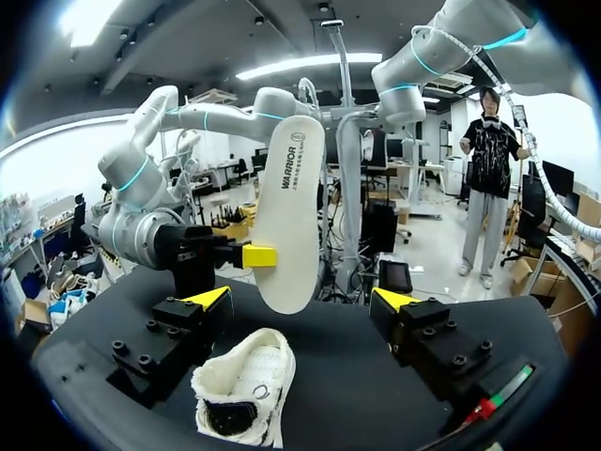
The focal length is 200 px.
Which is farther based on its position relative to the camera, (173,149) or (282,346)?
(173,149)

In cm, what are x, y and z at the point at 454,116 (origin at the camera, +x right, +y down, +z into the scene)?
(387.7, -264.3, 344.2)

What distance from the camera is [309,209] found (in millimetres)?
224

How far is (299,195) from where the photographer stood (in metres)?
0.23

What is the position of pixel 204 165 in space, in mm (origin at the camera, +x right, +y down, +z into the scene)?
(-2964, -1647, 5332)

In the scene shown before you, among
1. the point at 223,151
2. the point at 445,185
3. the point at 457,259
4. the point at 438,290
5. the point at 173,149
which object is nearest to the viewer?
the point at 173,149

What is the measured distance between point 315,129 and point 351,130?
74.5cm

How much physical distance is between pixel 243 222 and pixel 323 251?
1.46 meters

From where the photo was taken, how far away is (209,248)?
0.761 feet

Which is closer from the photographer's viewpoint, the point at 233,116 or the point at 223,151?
the point at 233,116

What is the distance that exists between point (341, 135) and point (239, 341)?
34.90 inches

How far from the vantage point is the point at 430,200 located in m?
3.53

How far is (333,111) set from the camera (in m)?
0.88

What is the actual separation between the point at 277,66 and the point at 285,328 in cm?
364.6

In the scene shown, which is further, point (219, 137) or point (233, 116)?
point (219, 137)

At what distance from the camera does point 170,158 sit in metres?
1.11

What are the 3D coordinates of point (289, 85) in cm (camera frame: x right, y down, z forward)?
(-32.9, -349.1, 430.7)

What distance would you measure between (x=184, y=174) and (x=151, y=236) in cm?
160.4

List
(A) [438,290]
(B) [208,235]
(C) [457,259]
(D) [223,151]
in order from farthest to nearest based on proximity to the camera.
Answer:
(D) [223,151]
(C) [457,259]
(A) [438,290]
(B) [208,235]

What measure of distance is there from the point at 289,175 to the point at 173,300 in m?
0.19

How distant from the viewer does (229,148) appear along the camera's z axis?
6.12 metres

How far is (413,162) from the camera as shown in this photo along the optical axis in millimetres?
2918

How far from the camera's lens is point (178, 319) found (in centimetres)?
6.1
